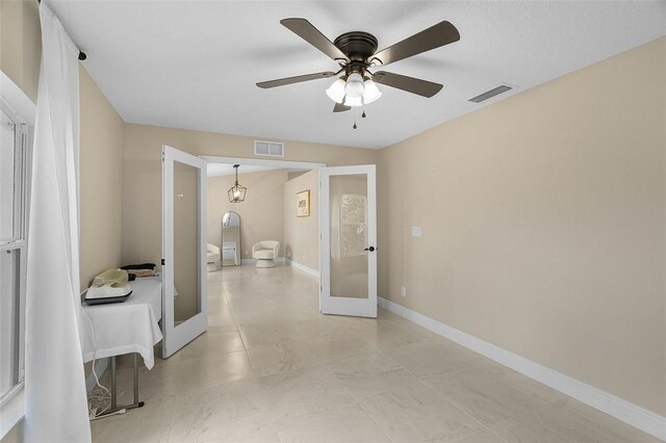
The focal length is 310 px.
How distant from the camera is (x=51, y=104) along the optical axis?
162cm

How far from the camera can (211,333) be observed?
12.4 feet

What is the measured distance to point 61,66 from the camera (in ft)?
5.64

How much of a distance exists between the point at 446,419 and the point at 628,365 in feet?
4.29

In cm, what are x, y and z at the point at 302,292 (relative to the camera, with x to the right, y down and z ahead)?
(-59, 138, 598)

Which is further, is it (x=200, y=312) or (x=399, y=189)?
(x=399, y=189)

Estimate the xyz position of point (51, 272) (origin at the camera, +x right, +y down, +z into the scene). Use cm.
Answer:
(-143, 26, 158)

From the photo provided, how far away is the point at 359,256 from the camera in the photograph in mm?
4562

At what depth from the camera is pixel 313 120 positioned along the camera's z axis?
3.59m

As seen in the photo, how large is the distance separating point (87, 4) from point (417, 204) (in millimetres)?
3644

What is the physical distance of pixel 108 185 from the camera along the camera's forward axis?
302 centimetres

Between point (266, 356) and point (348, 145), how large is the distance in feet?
10.3

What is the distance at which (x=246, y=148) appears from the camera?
165 inches

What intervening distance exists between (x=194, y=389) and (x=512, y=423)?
2.42 meters

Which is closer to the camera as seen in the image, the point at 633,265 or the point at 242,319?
the point at 633,265

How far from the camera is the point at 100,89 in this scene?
2.73m

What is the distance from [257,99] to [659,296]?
344 cm

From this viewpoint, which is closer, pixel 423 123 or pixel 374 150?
pixel 423 123

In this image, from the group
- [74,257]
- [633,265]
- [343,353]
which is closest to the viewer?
[74,257]

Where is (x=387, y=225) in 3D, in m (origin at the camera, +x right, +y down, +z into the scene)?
(0.85, 0.06, 4.84)

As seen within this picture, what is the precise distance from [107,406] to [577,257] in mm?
3777

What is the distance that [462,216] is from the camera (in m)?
3.49

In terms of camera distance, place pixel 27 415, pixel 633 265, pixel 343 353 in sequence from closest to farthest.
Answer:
pixel 27 415 → pixel 633 265 → pixel 343 353
